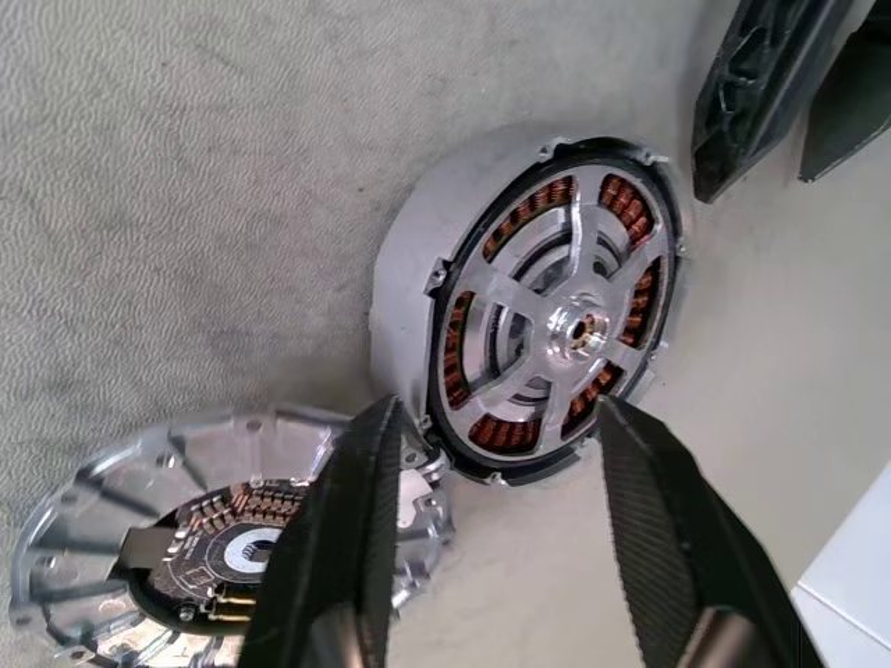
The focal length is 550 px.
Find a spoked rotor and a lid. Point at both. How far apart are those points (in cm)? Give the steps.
Spoked rotor: at (557, 313), depth: about 13.3 cm
Lid: at (85, 557), depth: about 9.7 cm
Difference in the image plane: about 10.3 cm
Depth difference = 13.3 - 9.7 = 3.6 cm
Total distance = sqrt(difference in the image plane^2 + depth difference^2) = sqrt(10.3^2 + 3.6^2) = 10.9 cm
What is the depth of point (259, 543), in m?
0.117
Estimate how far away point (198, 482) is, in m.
0.102
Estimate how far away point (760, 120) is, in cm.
14.3
